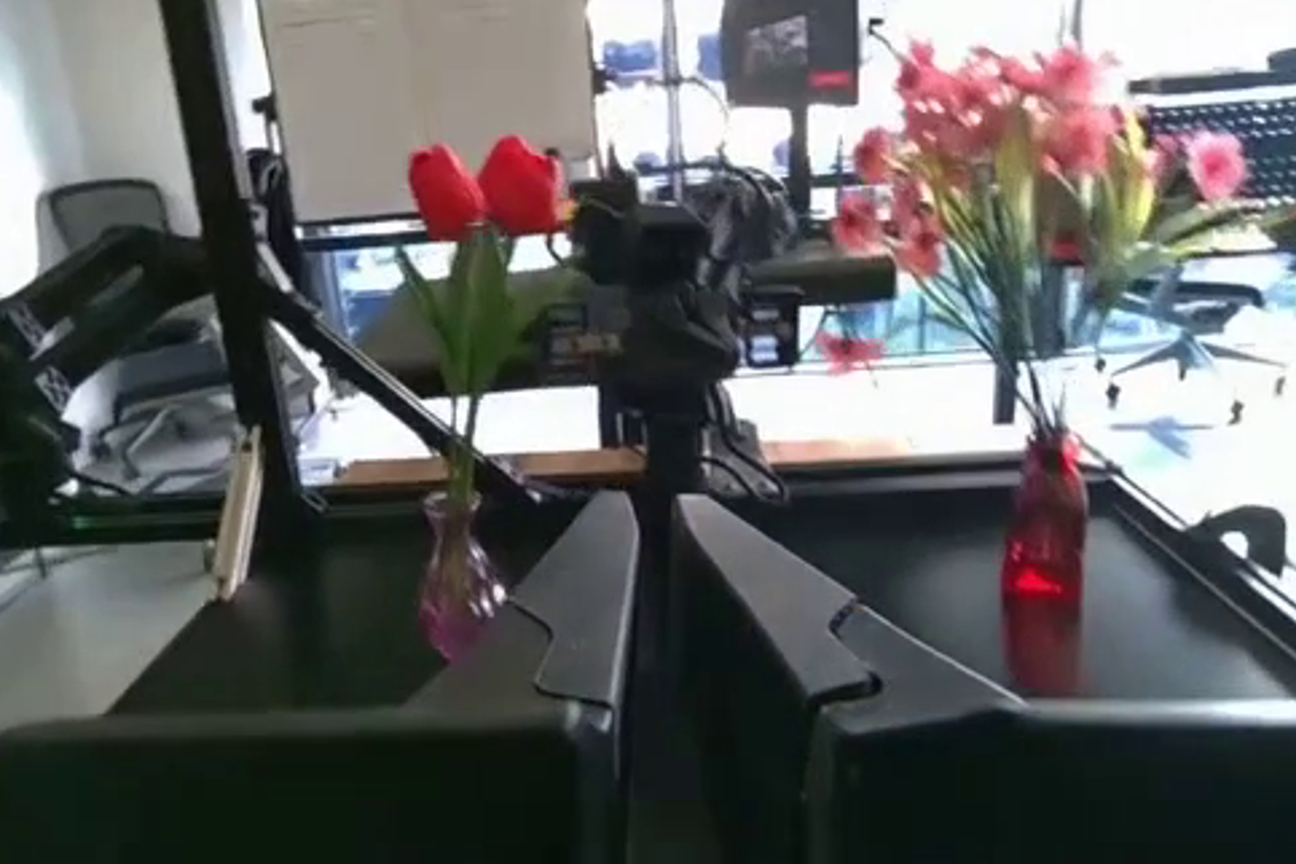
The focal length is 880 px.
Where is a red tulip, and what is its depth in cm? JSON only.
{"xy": [441, 181], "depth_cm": 43.0}
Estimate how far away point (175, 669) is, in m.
0.600
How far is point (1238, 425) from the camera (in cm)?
294.3
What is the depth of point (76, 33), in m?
3.308
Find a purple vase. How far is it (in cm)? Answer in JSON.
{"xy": [465, 591], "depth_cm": 57.3}
